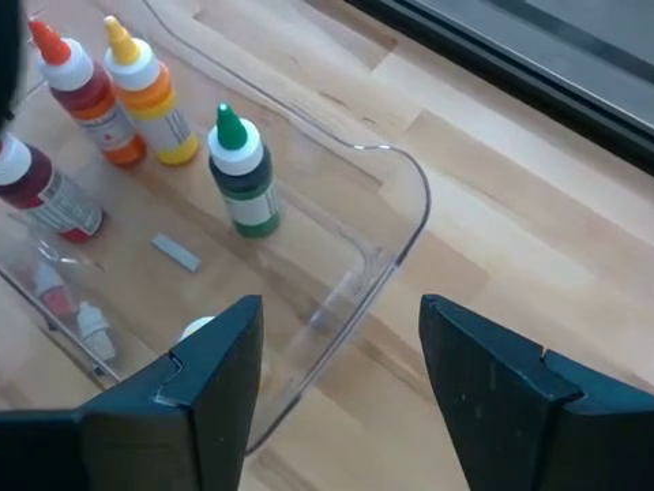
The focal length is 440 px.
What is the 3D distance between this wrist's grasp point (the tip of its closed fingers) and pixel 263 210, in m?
0.18

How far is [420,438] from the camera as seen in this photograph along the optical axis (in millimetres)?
271

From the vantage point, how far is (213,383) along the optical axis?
0.212 ft

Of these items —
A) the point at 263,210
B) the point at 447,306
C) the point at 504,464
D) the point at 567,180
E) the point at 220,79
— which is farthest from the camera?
the point at 220,79

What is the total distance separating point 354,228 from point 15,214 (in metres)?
0.25

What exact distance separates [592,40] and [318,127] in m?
1.58

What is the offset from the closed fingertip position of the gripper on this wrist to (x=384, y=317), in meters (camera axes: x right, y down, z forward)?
(0.032, 0.029, 0.188)

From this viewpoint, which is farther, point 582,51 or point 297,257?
point 582,51

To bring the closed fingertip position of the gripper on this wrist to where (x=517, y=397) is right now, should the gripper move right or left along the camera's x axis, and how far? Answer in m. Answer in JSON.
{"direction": "right", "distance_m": 0.023}

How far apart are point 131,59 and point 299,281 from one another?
0.17m

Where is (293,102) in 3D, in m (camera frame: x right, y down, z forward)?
(-0.027, -0.115, 0.356)

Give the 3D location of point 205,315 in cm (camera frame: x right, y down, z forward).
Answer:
(-8.2, 4.7, 29.5)

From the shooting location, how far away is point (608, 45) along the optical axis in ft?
4.92

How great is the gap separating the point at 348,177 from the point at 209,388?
0.28 metres

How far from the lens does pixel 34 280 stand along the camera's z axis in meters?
0.30

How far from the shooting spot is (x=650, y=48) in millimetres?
1502

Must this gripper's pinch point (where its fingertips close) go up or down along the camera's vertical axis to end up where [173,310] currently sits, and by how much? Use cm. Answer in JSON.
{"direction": "down", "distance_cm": 2.5}

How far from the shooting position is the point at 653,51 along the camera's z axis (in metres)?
1.50

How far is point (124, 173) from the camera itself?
1.085ft

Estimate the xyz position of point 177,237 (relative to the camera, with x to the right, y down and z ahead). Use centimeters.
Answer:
(-10.7, -0.5, 31.3)

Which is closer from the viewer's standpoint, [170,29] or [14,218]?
[14,218]

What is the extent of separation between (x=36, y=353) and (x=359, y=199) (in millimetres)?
244

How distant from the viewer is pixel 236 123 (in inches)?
8.50

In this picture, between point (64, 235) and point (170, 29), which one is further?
point (170, 29)

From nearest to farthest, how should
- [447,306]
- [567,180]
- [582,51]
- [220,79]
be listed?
[447,306] < [567,180] < [220,79] < [582,51]

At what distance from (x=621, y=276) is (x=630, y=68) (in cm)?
152.3

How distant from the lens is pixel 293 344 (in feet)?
0.95
